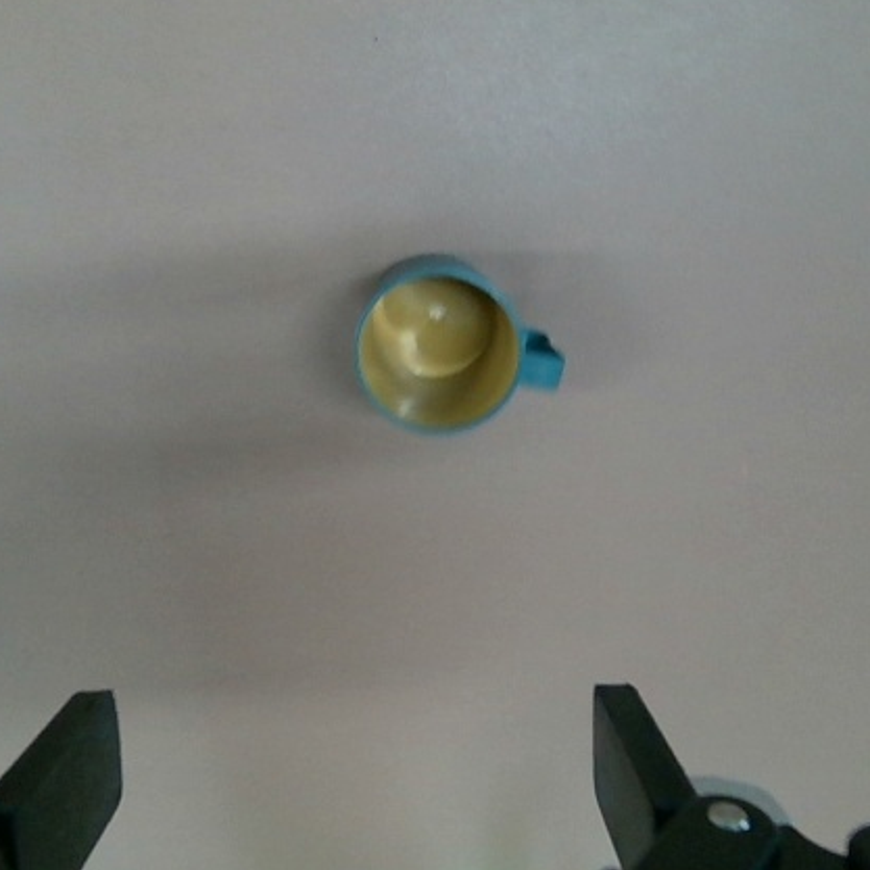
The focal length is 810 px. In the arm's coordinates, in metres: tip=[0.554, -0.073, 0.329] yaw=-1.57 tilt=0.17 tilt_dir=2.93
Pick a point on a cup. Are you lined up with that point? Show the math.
Cup: pixel (443, 343)
Spot straight below the gripper: (405, 353)
Gap right in the picture ≈ 0.022 m
Gap up in the picture ≈ 0.006 m
Picture right, in the arm's axes = (cos(yaw), sin(yaw)) = (cos(-1.57), sin(-1.57)) = (0.001, -1.000)
Picture up, in the arm's axes = (-sin(yaw), cos(yaw)) = (1.000, 0.001)
Move = gap right × picture right + gap up × picture up = 0.022 × (0.001, -1.000) + 0.006 × (1.000, 0.001) = (0.006, -0.022) m
Target = tip + move = (0.554, -0.073) + (0.006, -0.022) = (0.560, -0.095) m
Distance to move = √(0.006² + (-0.022)²) = 0.023 m
Lined up (within 0.02 m)? 0.023 ≥ 0.02, so no
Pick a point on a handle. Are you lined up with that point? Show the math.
Handle: pixel (541, 361)
Spot straight below the gripper: (405, 353)
Gap right in the picture ≈ 0.076 m
Gap up in the picture ≈ 0.002 m
Picture right, in the arm's axes = (cos(yaw), sin(yaw)) = (cos(-1.57), sin(-1.57)) = (0.001, -1.000)
Picture up, in the arm's axes = (-sin(yaw), cos(yaw)) = (1.000, 0.001)
Move = gap right × picture right + gap up × picture up = 0.076 × (0.001, -1.000) + 0.002 × (1.000, 0.001) = (0.002, -0.076) m
Target = tip + move = (0.554, -0.073) + (0.002, -0.076) = (0.556, -0.149) m
Distance to move = √(0.002² + (-0.076)²) = 0.076 m
Lined up (within 0.02 m)? 0.076 ≥ 0.02, so no
